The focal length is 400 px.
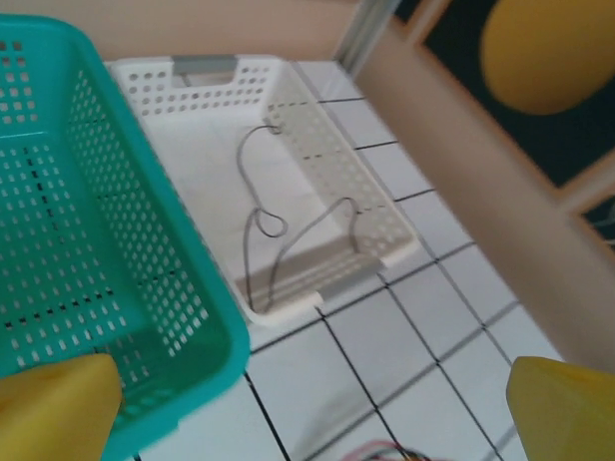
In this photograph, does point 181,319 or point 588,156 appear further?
point 588,156

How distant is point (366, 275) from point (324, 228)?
0.426 feet

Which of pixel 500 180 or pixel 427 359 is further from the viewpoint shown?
pixel 500 180

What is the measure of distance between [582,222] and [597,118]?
0.436 feet

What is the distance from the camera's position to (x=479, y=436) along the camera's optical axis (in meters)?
0.403

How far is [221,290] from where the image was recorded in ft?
0.871

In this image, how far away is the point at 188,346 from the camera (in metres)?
0.292

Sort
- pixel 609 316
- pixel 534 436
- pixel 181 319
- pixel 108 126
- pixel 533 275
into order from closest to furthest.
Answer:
pixel 534 436 < pixel 181 319 < pixel 108 126 < pixel 609 316 < pixel 533 275

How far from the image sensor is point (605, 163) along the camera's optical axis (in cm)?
48.4

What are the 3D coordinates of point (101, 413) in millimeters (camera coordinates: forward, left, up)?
(87, 46, -41)

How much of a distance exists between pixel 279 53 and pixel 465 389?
1.829 ft

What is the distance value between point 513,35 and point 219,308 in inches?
20.90

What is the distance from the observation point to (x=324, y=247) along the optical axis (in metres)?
0.457

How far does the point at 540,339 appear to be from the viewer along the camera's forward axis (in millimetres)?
519

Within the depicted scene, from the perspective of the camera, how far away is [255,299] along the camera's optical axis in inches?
15.19

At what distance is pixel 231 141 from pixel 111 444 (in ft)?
1.194

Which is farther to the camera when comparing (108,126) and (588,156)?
(588,156)

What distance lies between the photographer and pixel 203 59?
0.427m

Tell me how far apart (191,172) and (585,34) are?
49.2 centimetres

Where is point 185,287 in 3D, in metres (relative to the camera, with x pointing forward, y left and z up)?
(0.283, 0.088, -0.041)

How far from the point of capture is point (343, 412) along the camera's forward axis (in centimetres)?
36.1

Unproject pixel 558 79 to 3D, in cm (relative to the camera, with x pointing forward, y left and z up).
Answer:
(49.9, -32.0, 19.3)

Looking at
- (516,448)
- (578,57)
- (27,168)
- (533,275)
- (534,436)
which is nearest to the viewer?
(534,436)
